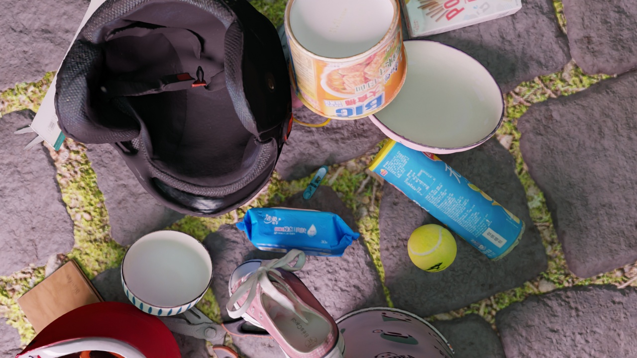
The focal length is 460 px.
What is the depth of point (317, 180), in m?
0.644
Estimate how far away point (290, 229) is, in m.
0.588
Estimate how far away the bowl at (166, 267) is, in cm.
62.2
